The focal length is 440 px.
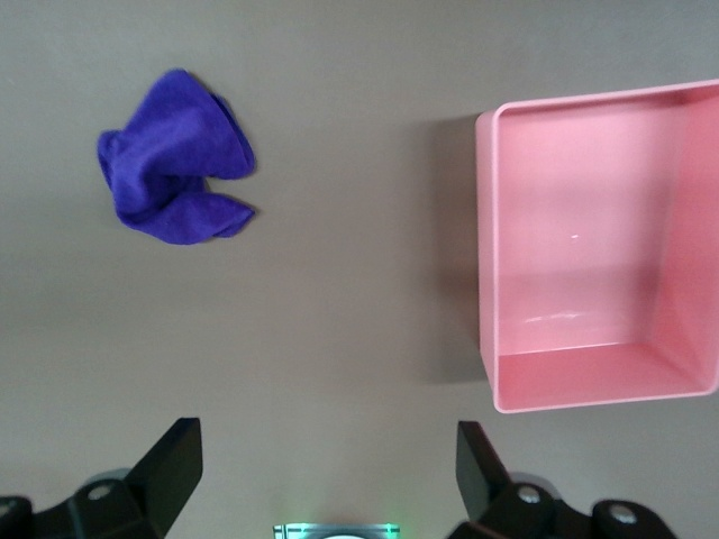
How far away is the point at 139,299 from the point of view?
0.532 metres

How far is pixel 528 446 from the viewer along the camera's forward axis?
0.618m

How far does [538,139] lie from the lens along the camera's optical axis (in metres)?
0.464

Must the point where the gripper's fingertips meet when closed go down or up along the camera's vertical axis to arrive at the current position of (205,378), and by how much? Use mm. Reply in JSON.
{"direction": "down", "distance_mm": 83}

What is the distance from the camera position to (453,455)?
0.623m

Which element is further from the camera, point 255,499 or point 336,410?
point 255,499

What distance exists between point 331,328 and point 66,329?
0.337 m

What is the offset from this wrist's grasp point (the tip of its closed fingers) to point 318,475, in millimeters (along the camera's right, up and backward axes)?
(-54, -241, -473)

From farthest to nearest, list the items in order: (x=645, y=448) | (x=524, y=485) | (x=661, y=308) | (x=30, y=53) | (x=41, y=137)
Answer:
1. (x=645, y=448)
2. (x=661, y=308)
3. (x=41, y=137)
4. (x=30, y=53)
5. (x=524, y=485)

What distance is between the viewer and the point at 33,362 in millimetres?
564

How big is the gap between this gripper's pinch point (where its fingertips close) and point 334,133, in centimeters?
36.4

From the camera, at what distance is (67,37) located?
1.411 feet

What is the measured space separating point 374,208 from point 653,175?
0.311 meters

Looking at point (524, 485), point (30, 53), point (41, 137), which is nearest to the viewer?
point (524, 485)

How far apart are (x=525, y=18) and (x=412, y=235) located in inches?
9.63

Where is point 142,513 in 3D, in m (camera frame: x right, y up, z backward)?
(-0.056, -0.062, -0.109)

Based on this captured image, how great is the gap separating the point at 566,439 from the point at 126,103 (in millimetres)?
699

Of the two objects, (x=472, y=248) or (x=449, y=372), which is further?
(x=449, y=372)

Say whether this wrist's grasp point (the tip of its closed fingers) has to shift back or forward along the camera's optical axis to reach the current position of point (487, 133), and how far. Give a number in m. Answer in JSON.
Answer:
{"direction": "forward", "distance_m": 0.245}

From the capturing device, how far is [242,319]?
0.542 metres

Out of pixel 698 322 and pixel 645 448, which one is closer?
pixel 698 322

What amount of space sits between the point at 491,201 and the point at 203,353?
39.8 cm

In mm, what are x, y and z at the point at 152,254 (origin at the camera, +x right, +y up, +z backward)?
(-249, 20, -512)

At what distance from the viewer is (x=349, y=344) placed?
0.556 m

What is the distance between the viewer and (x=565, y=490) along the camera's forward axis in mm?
647

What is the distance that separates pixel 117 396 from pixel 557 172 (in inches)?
24.57

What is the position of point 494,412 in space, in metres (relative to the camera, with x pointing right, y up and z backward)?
(0.182, -0.195, -0.596)
